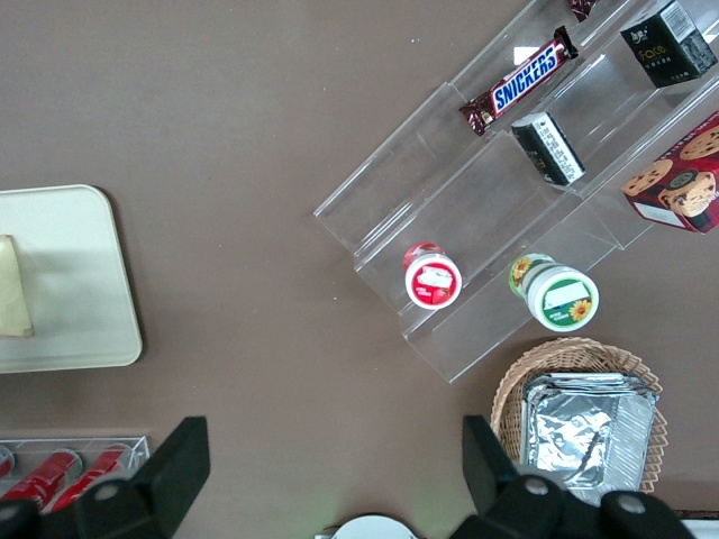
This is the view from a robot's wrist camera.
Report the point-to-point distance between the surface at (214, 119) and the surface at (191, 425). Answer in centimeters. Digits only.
51.0
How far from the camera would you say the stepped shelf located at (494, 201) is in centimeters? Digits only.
58.1
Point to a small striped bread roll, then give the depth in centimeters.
no small striped bread roll in this image
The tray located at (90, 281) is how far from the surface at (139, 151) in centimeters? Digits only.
19.9
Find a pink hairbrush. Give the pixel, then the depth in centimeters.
can't see any pink hairbrush
